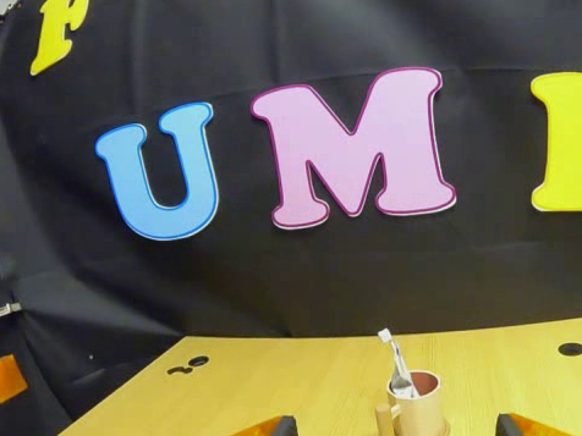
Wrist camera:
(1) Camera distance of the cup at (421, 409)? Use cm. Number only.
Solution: 45.7
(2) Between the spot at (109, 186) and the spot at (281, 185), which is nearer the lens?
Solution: spot at (281, 185)
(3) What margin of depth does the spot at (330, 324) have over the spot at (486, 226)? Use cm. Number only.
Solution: 18.8
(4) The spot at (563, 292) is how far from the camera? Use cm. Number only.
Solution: 67.9
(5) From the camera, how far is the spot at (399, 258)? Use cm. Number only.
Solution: 76.4
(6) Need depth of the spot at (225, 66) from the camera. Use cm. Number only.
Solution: 75.0
